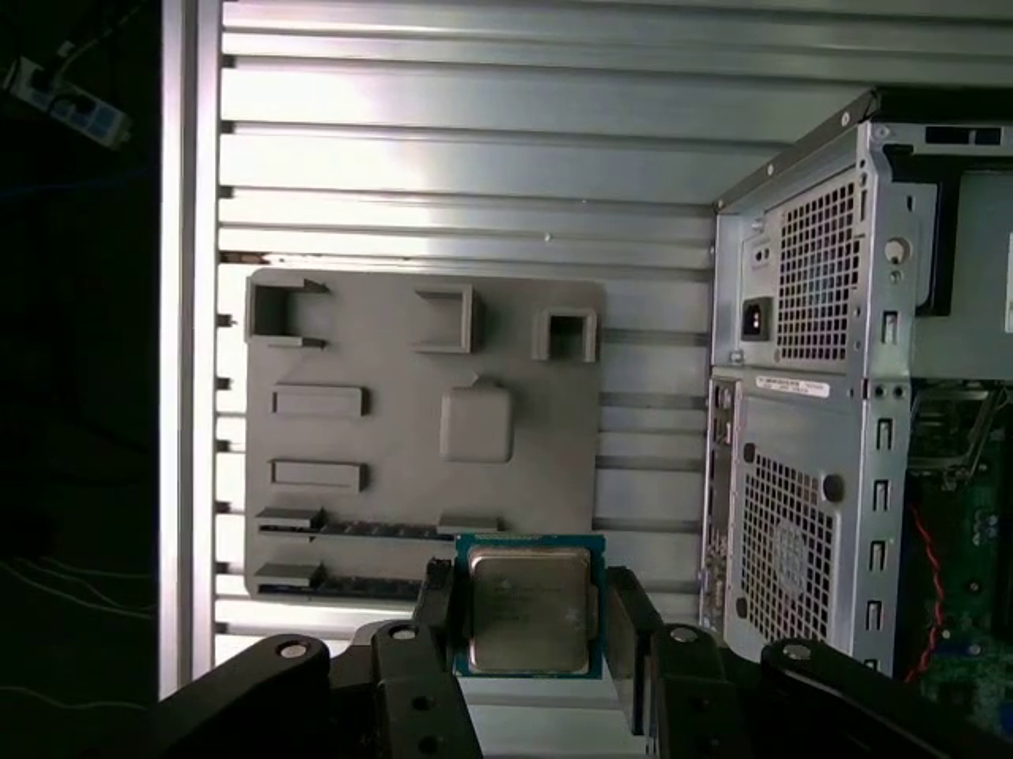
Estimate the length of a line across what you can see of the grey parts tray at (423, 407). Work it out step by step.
True size ~ 21.6 cm
Edge pixels: (247, 432), (595, 440)
Apparent size = sqrt((595 - 247)**2 + (440 - 432)**2) = 348 px
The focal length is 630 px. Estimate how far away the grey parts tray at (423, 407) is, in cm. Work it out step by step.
Depth = focal length * true size / apparent size = 630 * 21.6 / 348 = 39.1 cm
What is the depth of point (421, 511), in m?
0.39
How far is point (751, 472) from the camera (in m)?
0.32
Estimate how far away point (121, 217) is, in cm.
121.2
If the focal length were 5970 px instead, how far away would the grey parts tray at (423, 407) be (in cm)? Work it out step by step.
Depth = focal length * true size / apparent size = 5970 * 21.6 / 348 = 370.6 cm
